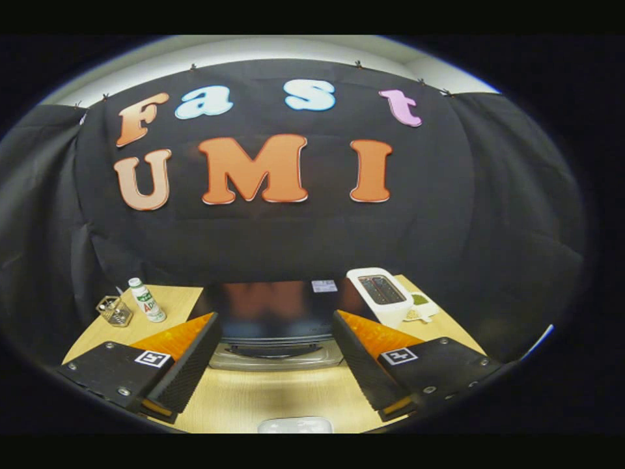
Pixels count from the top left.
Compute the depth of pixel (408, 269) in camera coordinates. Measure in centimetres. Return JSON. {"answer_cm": 93.1}
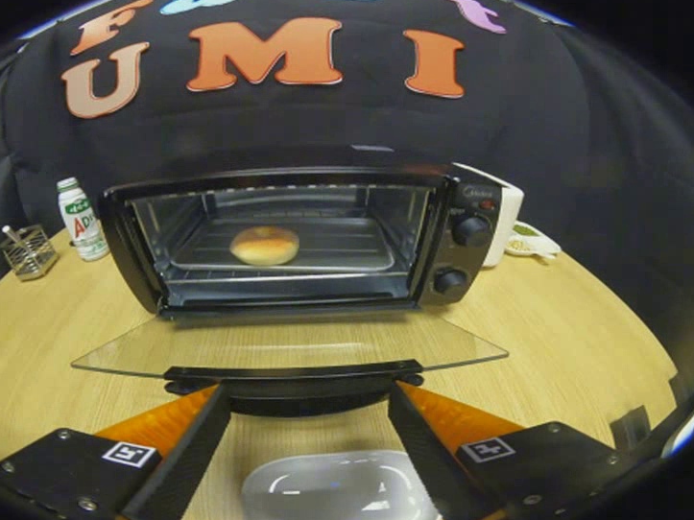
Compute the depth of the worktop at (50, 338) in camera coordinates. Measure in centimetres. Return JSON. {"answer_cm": 26.3}
